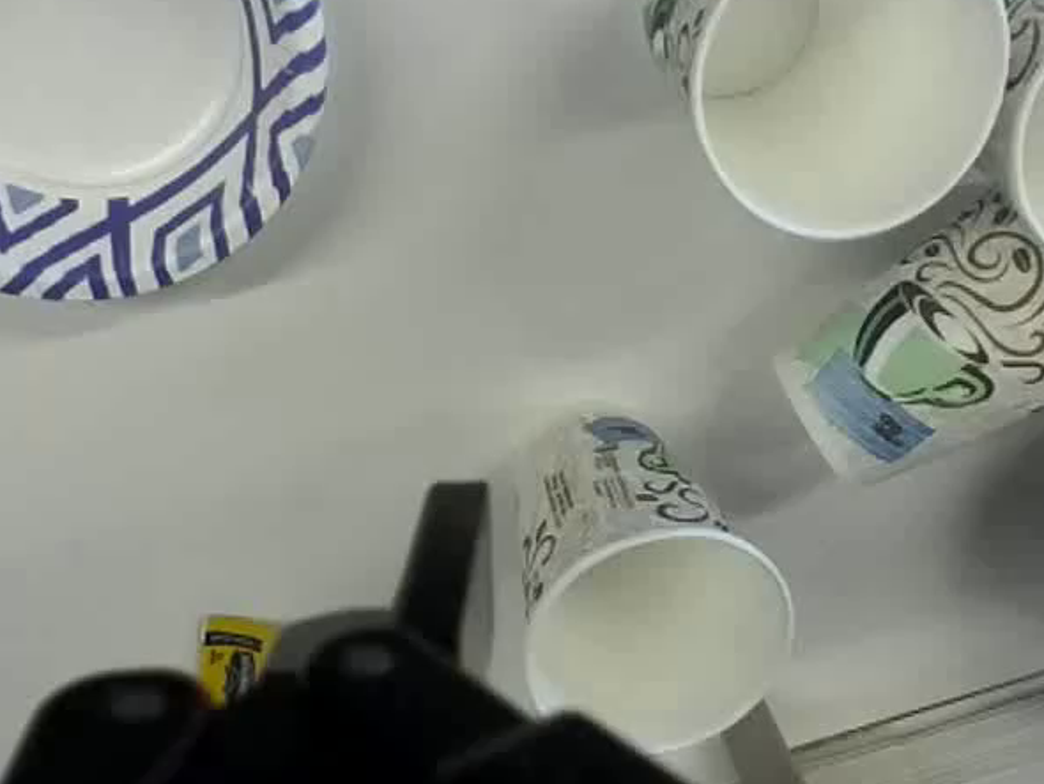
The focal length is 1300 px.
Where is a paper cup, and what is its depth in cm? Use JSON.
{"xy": [659, 609], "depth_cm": 48.3}
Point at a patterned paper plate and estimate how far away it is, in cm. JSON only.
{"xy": [38, 22], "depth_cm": 39.3}
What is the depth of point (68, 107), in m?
0.405
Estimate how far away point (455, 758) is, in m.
0.097
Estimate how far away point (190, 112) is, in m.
0.413
